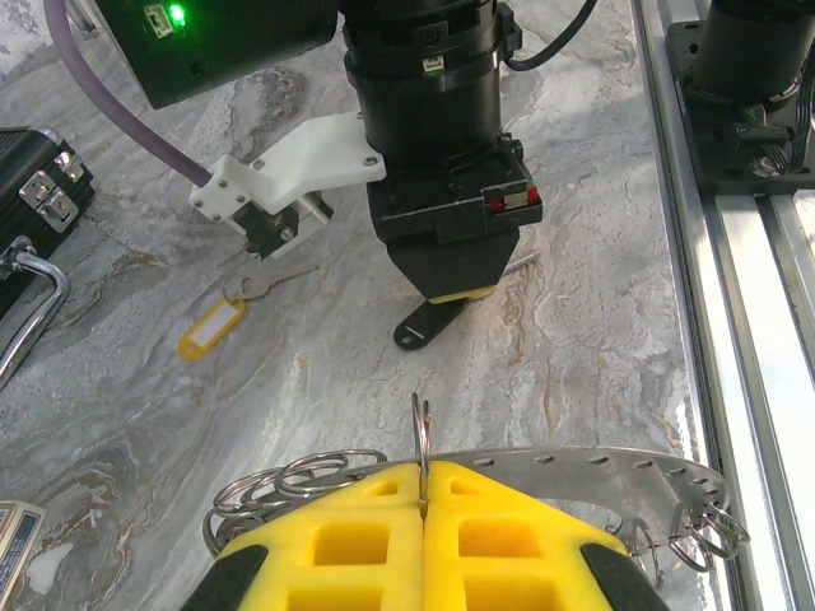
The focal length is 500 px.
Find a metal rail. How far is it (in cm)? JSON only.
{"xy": [734, 256], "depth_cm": 27.4}
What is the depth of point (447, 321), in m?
0.28
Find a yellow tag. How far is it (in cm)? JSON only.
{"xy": [210, 329], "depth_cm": 30.4}
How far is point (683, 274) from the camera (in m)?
0.27
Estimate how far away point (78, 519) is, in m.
0.24
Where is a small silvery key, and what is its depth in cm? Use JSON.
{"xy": [269, 276], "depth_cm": 32.3}
